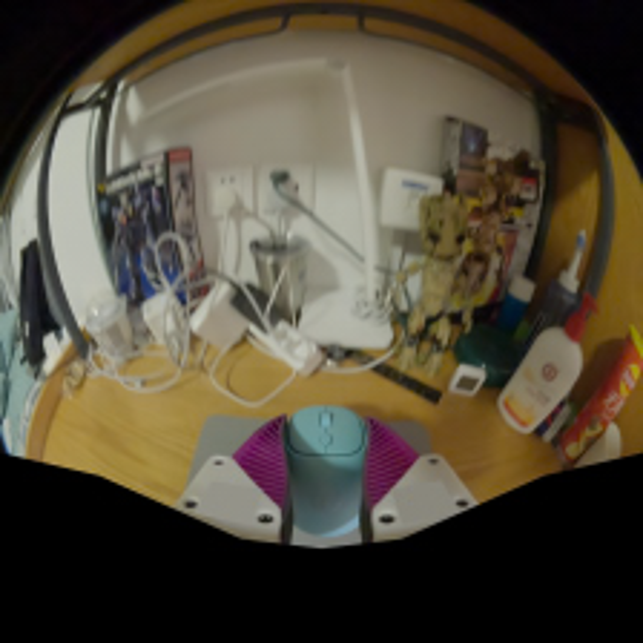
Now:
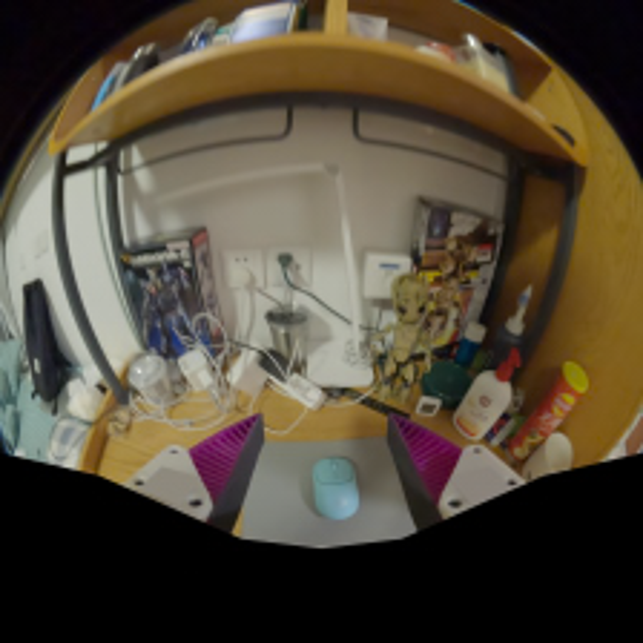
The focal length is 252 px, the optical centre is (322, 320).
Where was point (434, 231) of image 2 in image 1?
[469, 147]
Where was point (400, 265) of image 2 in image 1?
[429, 186]
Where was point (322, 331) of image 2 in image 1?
[327, 277]
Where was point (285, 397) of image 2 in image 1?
[269, 357]
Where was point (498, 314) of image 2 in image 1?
[544, 271]
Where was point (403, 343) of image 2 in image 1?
[435, 287]
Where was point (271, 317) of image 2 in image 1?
[257, 246]
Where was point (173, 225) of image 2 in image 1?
[156, 147]
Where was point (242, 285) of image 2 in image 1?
[226, 211]
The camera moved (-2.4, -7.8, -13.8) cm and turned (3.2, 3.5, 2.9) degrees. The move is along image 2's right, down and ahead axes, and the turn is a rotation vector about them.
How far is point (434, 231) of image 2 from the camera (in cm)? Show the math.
Match in image 1: (469, 147)
Lens distortion: too large to triangulate
Depth ≈ 40.0 cm
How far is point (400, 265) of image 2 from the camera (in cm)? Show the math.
Match in image 1: (429, 186)
Lens distortion: too large to triangulate
Depth ≈ 45.7 cm
